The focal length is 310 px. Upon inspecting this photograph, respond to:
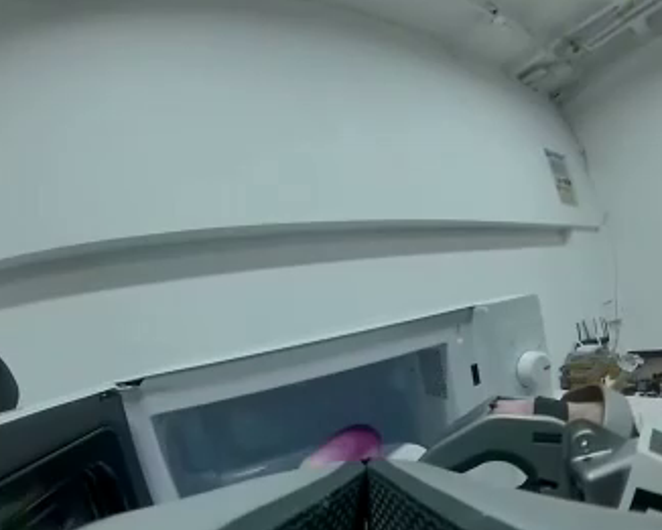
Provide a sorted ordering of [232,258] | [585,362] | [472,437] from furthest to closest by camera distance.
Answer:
[585,362], [232,258], [472,437]

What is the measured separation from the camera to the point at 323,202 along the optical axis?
4.683 ft

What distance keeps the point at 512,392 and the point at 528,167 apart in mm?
2519

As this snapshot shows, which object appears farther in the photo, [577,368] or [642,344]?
[642,344]

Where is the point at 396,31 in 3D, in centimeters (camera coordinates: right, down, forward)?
(43.1, -172.6, 197.9)

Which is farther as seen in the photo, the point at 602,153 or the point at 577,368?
the point at 602,153

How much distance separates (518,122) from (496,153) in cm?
62.3

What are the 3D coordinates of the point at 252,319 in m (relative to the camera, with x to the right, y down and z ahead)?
(-0.345, 0.235, 1.324)

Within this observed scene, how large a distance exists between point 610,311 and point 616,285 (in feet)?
0.951

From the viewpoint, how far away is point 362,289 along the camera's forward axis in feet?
5.054

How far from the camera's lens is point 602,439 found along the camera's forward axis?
0.102m

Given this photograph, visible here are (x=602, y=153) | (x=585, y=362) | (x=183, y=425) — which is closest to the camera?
(x=183, y=425)

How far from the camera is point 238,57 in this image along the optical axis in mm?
1465

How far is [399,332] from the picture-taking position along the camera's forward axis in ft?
0.926

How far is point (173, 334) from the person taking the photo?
1.200 meters

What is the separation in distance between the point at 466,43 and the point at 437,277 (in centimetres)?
207.0

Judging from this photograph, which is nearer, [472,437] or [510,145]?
[472,437]

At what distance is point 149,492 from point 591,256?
363.3 centimetres

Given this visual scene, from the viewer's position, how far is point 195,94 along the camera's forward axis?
1.339m

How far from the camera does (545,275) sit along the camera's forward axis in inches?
83.33

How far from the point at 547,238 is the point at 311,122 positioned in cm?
208.3

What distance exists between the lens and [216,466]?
41.3cm

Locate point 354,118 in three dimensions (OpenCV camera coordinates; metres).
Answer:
(0.113, -0.795, 1.613)
